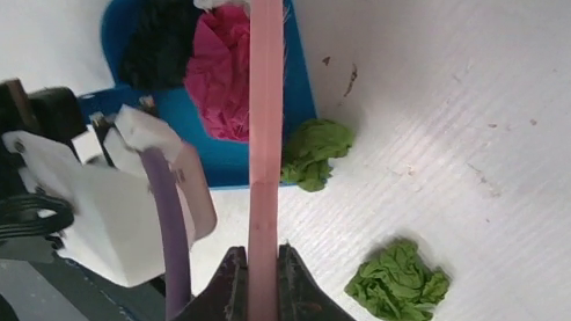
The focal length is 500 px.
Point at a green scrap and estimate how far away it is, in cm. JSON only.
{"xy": [396, 287], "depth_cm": 27.8}
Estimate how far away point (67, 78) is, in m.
0.362
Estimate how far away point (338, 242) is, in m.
0.306
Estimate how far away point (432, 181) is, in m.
0.257
